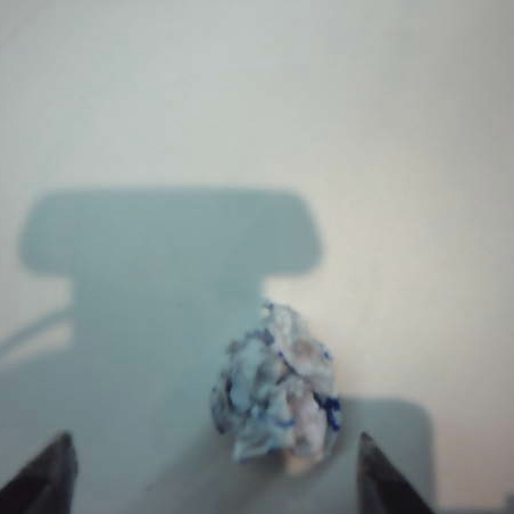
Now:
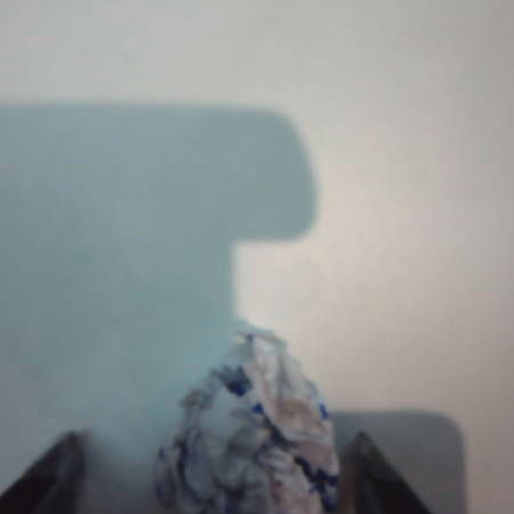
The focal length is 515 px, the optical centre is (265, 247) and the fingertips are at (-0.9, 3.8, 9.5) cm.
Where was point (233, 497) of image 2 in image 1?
[262, 406]
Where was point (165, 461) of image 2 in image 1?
[217, 391]
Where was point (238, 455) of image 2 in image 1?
[265, 381]
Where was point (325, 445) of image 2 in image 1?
[327, 376]
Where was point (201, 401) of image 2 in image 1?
[239, 348]
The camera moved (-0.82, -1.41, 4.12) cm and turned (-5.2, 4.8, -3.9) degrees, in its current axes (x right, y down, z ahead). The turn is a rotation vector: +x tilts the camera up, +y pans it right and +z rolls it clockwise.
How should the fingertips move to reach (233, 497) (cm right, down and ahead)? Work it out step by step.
Same point in image 1: (262, 406)
Lens distortion: small
Without the rotation = (262, 406) rotated by (5.2, -4.8, 3.9) degrees = (210, 355)
Disparity in y = 355 − 497 = -142 px
Pixels from centre = 355 − 247 = 108 px
Depth = (focal length × move down − pixels from centre × move ahead) / disparity = (515 × (-1.41) − 108 × 4.12) / (-142) = (-726.15 − 444.96) / (-142) = -1171.11 / (-142) = 8.2 cm
Right of the camera = (x − centre x) × depth / focal length = (233 − 265) × 8.2 / 515 = -0.5 cm
Down from the camera = (y − centre y) × depth / focal length = (497 − 247) × 8.2 / 515 = 4.0 cm
Offset = (right, down, depth) − fingertips = (-0.5, 4.0, 8.2) − (-0.9, 3.8, 9.5) = (0.4, 0.2, -1.3) cm
Would the fingertips close on that exact spot? yes
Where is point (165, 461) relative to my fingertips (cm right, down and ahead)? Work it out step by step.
Same point in image 1: (217, 391)
Lens distortion: small
Without the rotation = (217, 391) rotated by (5.2, -4.8, 3.9) degrees = (166, 338)
Disparity in y = 338 − 461 = -123 px
Pixels from centre = 338 − 247 = 91 px
Depth = (focal length × move down − pixels from centre × move ahead) / disparity = (515 × (-1.41) − 91 × 4.12) / (-123) = (-726.15 − 374.92) / (-123) = -1101.07 / (-123) = 9.0 cm
Right of the camera = (x − centre x) × depth / focal length = (165 − 265) × 9.0 / 515 = -1.7 cm
Down from the camera = (y − centre y) × depth / focal length = (461 − 247) × 9.0 / 515 = 3.7 cm
Offset = (right, down, depth) − fingertips = (-1.7, 3.7, 9.0) − (-0.9, 3.8, 9.5) = (-0.8, -0.1, -0.5) cm
Would the fingertips close on that exact spot? yes
